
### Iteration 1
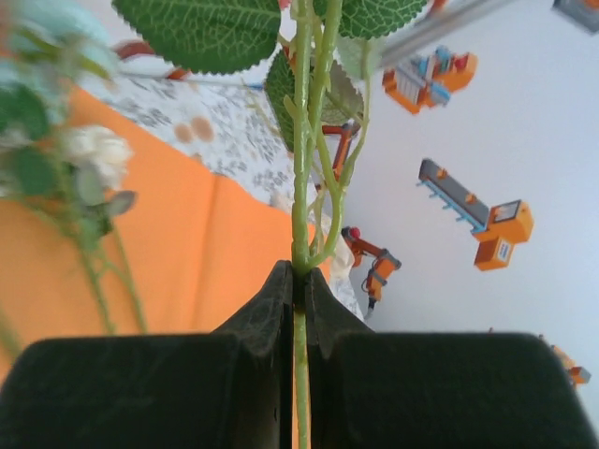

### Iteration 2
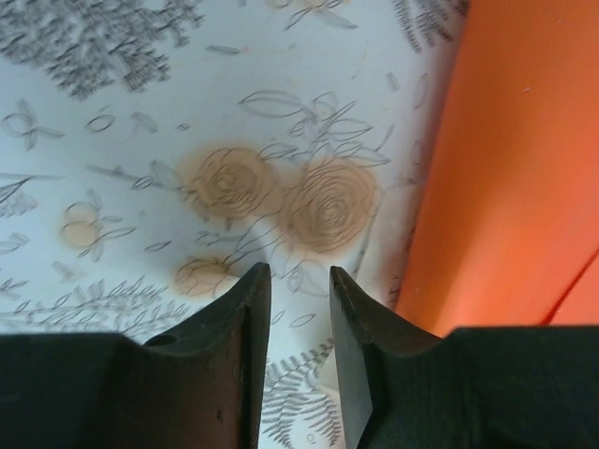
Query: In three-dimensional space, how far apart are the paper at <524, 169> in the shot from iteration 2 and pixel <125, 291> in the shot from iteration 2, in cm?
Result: 15.9 cm
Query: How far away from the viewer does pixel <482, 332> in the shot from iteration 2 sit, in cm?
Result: 3.4 cm
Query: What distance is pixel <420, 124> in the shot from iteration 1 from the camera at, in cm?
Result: 70.1 cm
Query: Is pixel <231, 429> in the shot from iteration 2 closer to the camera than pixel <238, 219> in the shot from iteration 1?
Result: yes
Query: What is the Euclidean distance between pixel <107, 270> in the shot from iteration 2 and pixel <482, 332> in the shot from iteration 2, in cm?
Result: 12.6 cm
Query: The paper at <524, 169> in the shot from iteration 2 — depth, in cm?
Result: 14.2 cm
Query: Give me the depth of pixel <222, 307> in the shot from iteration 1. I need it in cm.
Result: 46.8 cm
